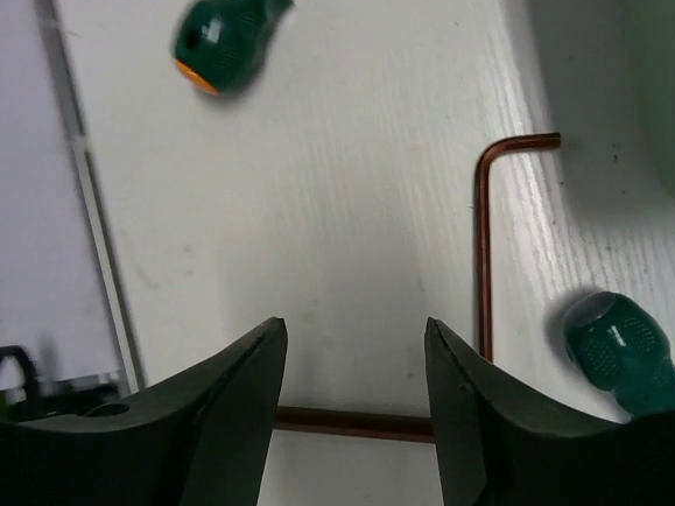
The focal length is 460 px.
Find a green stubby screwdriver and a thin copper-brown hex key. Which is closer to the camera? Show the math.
Green stubby screwdriver: pixel (614, 342), depth ≈ 16.5 cm
Thin copper-brown hex key: pixel (361, 424), depth ≈ 21.6 cm
Compare the depths: 16.5 < 21.6
Closer: green stubby screwdriver
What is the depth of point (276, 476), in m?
0.233
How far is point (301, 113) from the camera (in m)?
0.214
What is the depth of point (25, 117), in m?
0.244
